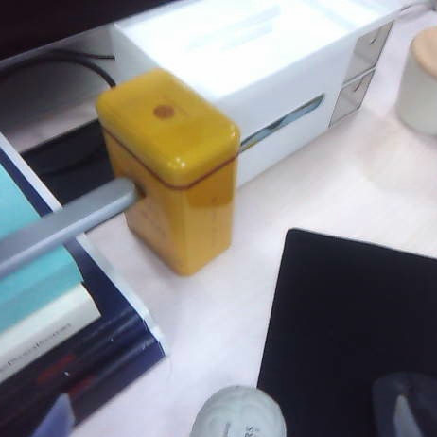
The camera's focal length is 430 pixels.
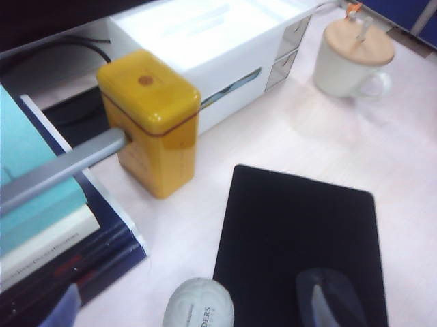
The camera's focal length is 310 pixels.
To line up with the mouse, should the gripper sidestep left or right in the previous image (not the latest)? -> right
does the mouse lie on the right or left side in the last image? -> right
